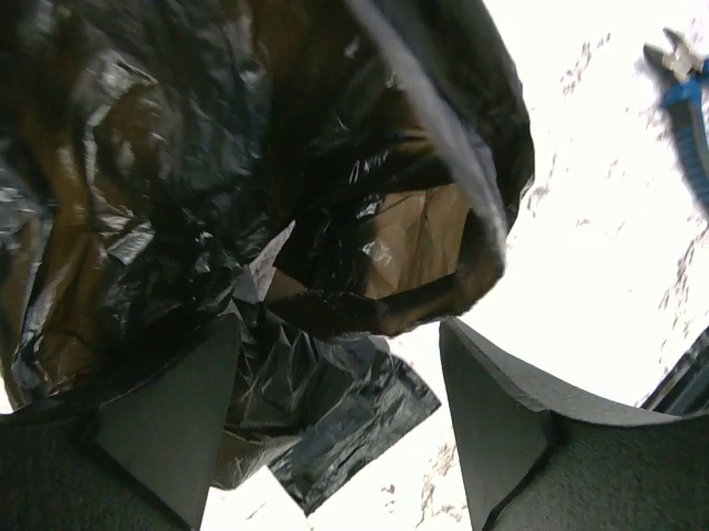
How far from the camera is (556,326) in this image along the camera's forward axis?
31.0 centimetres

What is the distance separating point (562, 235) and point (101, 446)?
0.318m

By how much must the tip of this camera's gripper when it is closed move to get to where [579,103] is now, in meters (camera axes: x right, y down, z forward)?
(0.177, -0.147, 0.180)

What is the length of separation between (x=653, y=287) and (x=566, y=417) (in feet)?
1.043

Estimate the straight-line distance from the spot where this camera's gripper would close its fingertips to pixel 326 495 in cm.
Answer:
18.8

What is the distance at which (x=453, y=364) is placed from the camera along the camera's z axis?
0.129m

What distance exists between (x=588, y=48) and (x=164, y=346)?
0.375 m

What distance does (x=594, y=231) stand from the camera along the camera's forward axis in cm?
32.0

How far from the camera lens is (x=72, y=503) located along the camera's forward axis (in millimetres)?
64

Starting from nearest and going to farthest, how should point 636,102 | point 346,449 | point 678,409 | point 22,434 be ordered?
point 22,434
point 346,449
point 678,409
point 636,102

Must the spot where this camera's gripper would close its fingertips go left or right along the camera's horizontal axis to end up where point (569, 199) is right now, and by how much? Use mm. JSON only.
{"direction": "right", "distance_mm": 164}

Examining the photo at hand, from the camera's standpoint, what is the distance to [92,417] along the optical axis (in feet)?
0.223

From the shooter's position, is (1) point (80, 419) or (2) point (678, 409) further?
(2) point (678, 409)

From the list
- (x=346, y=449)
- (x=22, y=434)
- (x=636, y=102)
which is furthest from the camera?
(x=636, y=102)

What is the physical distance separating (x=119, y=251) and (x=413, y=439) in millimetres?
246

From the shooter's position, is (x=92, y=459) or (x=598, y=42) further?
(x=598, y=42)

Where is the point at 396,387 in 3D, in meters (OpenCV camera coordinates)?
(0.025, 0.077, 0.285)

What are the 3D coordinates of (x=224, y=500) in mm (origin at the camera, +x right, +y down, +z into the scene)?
(-87, 150, 281)

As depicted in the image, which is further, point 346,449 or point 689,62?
point 689,62

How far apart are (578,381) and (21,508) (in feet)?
1.069

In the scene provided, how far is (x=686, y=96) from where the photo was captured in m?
0.318

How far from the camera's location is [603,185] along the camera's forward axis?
32.4 cm

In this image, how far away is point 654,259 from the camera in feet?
1.055

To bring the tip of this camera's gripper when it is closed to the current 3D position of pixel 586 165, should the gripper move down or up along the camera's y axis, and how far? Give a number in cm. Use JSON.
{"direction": "up", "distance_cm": 9.8}

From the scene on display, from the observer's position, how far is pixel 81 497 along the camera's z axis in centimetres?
6.5

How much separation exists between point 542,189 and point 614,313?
0.105 meters

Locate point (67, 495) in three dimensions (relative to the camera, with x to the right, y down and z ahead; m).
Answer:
(-0.042, 0.033, 0.062)
